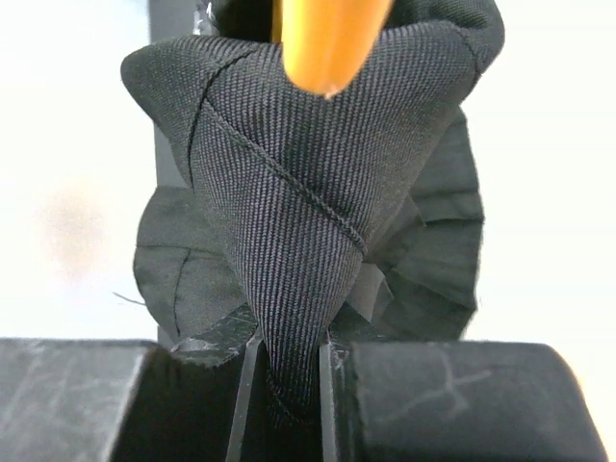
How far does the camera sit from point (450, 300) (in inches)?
12.65

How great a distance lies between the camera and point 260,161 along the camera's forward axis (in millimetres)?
75

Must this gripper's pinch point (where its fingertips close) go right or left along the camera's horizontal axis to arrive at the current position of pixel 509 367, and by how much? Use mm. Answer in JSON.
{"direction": "right", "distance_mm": 22}

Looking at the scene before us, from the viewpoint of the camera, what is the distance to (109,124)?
1.385 ft

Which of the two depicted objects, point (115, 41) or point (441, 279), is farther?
point (115, 41)

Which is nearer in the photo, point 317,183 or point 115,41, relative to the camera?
point 317,183

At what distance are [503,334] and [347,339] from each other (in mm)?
354

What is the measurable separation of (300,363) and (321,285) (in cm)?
1.8

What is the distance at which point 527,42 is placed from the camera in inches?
14.74

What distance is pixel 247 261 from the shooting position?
0.270 feet

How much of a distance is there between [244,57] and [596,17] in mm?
446

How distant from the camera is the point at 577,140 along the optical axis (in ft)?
1.207

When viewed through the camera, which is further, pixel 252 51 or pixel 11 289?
pixel 11 289

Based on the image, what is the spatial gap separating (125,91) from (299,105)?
1.397 ft

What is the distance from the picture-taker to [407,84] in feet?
0.250

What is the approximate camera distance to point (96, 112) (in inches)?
16.70

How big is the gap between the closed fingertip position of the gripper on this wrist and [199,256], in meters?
0.054

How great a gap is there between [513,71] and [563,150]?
9.3 cm

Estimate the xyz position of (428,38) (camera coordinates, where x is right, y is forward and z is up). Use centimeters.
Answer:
(2.2, 7.4, 3.8)

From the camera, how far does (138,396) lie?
0.034 meters

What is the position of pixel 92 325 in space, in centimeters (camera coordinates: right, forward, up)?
(-25.0, 42.1, -10.8)

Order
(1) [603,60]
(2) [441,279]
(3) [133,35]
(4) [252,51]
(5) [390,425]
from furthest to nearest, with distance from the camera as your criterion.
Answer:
1. (3) [133,35]
2. (1) [603,60]
3. (2) [441,279]
4. (4) [252,51]
5. (5) [390,425]

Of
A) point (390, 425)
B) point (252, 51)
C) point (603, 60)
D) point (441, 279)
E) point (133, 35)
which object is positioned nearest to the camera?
point (390, 425)

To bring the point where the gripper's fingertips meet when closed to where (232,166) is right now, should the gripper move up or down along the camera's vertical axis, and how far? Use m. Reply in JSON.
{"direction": "up", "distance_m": 0.031}

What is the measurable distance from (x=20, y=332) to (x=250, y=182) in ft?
1.636

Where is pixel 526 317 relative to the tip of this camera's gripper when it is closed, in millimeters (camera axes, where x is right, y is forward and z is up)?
(214, 222, -68)

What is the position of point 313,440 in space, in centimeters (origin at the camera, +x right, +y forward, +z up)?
(-0.1, 8.5, -4.8)
